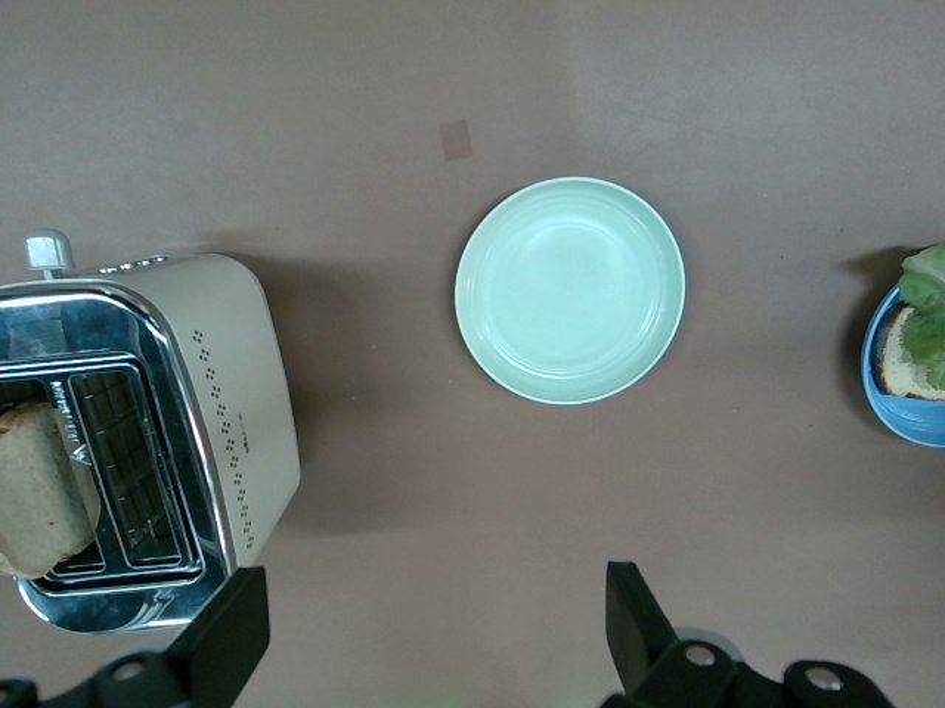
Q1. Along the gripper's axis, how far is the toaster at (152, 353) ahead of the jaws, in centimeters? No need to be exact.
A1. Approx. 18 centimeters.

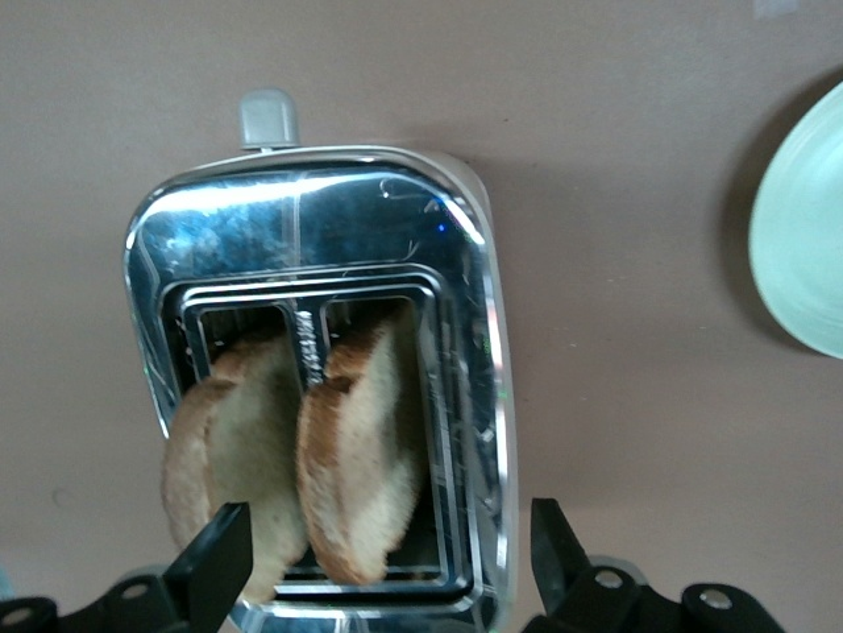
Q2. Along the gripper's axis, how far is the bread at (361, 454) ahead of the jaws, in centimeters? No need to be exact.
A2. Approx. 3 centimeters.

